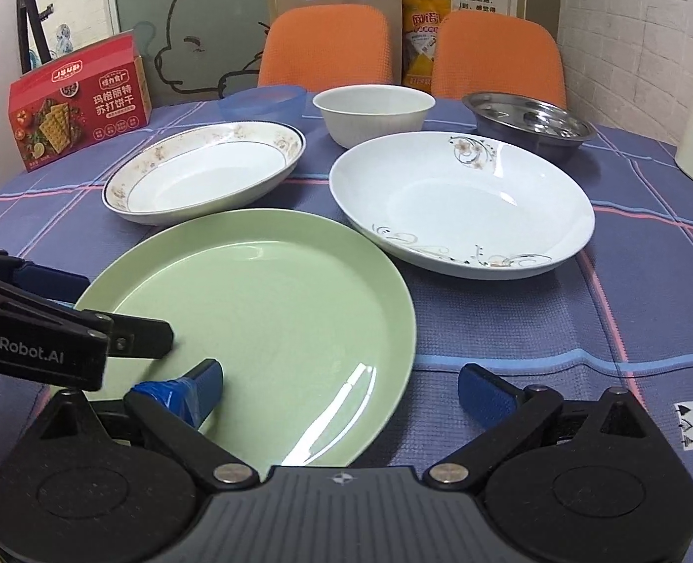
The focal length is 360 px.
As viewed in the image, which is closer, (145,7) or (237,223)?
(237,223)

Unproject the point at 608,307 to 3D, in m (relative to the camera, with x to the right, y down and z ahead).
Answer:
(0.154, 0.016, 0.177)

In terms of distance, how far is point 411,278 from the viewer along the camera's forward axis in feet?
0.66

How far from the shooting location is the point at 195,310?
186 millimetres

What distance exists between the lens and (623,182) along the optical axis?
0.29 metres

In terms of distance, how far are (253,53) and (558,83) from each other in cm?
117.5

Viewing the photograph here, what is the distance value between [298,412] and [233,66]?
5.277 feet

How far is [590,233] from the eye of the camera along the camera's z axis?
0.18 meters

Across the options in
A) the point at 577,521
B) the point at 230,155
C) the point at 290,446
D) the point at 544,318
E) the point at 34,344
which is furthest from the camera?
the point at 230,155

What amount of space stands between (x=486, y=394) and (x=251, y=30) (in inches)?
62.76

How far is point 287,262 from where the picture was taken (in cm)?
21.0

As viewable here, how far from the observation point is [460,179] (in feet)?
0.91

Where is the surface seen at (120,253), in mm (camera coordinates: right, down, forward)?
(-163, -20, 230)

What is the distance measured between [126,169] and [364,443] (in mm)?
308

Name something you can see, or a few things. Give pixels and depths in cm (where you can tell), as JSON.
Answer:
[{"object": "white bowl", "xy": [375, 115]}, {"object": "blue bowl", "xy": [266, 101]}, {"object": "white swirl-patterned plate", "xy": [464, 201], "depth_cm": 25.7}, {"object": "floral-rimmed plate", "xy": [207, 172], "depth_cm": 30.8}, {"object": "steel bowl", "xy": [528, 122]}, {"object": "green plate", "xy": [266, 310], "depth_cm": 18.5}]

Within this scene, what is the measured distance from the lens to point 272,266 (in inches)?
8.21

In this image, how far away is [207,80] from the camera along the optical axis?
1383 millimetres

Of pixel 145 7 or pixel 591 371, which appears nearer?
pixel 591 371
